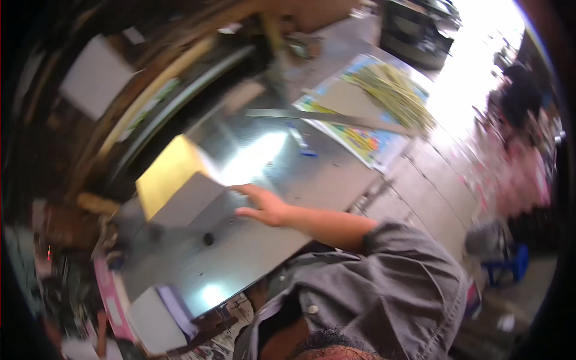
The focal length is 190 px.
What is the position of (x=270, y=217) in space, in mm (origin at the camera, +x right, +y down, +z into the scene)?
(-29, 82, 405)

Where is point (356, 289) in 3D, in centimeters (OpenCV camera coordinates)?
(9.0, 13.5, 18.9)

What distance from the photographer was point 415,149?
3.664 ft

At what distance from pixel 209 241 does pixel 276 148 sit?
58.2 centimetres

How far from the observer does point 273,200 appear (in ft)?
1.45

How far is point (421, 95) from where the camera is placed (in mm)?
469

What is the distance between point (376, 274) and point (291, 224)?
0.23 meters

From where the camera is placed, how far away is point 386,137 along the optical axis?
475mm

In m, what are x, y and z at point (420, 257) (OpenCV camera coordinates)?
(0.170, 0.095, 0.170)

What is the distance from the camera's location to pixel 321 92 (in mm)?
565

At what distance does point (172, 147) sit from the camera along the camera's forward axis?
45.5 centimetres

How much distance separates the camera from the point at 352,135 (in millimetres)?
511

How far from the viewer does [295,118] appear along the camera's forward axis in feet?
1.88

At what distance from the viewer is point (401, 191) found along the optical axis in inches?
42.24
